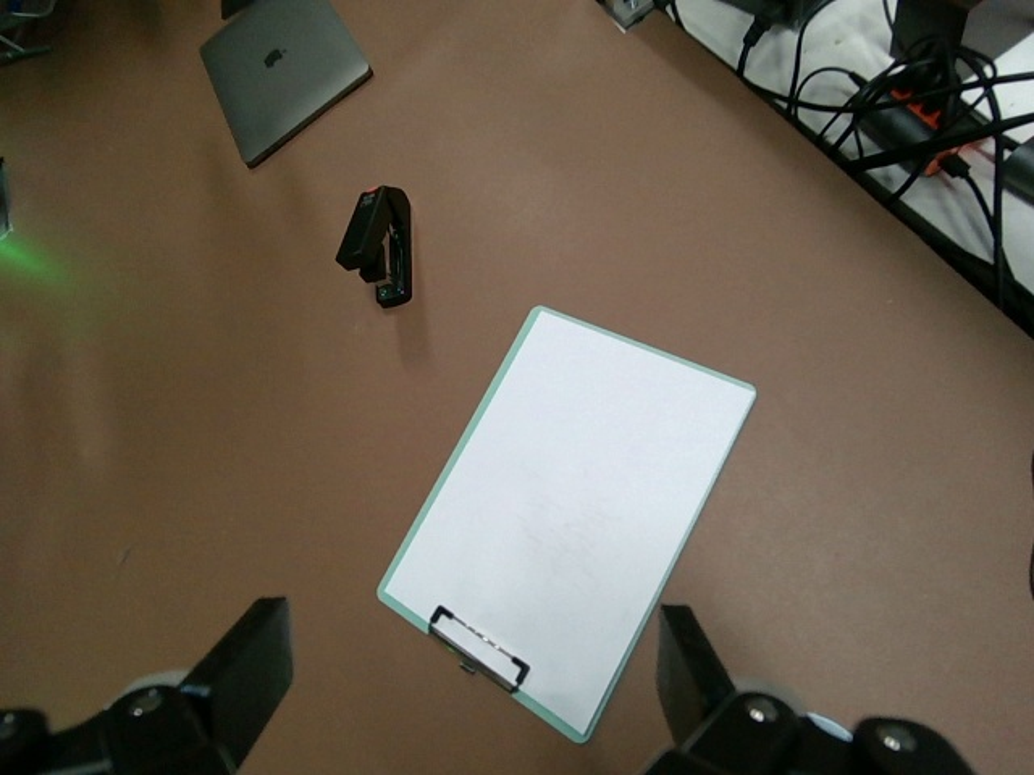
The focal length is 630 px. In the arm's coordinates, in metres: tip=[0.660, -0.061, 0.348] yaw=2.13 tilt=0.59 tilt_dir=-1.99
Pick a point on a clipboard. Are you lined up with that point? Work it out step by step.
Clipboard: at (533, 564)
Where the gripper would land: (667, 624)
Error right in the picture: about -0.105 m
Error up in the picture: about 0.049 m
Picture right, in the arm's axes = (cos(yaw), sin(yaw)) = (cos(2.13), sin(2.13)) = (-0.531, 0.848)
Picture up, in the arm's axes = (-sin(yaw), cos(yaw)) = (-0.848, -0.531)
Move = error right * picture right + error up * picture up = -0.105 * (-0.531, 0.848) + 0.049 * (-0.848, -0.531) = (0.014, -0.115) m
Goal = tip + move = (0.660, -0.061) + (0.014, -0.115) = (0.674, -0.176) m
Distance to move = sqrt(0.014^2 + (-0.115)^2) = 0.116 m
Lined up (within 0.02 m)? 0.116 >= 0.02, so no
